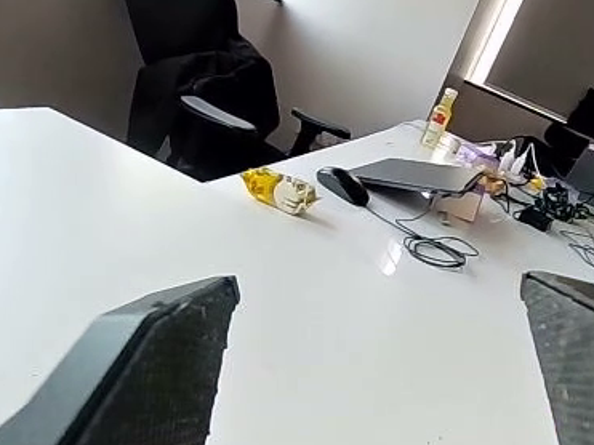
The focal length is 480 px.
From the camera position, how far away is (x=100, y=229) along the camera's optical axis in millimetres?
478

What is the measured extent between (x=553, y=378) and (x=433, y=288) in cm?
54.9

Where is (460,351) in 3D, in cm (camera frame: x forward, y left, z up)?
(48.8, -17.2, -13.7)

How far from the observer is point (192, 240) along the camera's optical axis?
1.688 ft

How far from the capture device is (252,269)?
0.500 meters

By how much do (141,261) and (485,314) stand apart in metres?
0.413

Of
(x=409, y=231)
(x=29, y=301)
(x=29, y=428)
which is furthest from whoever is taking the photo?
(x=409, y=231)

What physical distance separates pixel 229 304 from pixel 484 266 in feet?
2.387

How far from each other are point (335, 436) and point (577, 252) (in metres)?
0.941

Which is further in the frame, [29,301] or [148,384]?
[29,301]

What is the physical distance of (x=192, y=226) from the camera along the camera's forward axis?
540 mm

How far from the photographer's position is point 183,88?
4.726 feet

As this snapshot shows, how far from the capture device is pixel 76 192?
1.720ft

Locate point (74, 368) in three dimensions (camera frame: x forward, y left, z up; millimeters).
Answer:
(65, 28, -19)

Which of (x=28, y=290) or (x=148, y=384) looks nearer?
(x=148, y=384)

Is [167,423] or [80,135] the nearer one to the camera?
[167,423]

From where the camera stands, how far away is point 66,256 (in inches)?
16.74

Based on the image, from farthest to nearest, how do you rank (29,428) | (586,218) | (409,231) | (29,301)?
(586,218) → (409,231) → (29,301) → (29,428)

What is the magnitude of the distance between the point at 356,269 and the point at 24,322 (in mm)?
342

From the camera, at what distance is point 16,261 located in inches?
15.84

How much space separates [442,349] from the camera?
1.578 feet

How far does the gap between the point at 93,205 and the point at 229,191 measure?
19.0 cm

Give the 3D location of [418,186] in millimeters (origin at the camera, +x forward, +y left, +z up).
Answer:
(860, -220, 65)
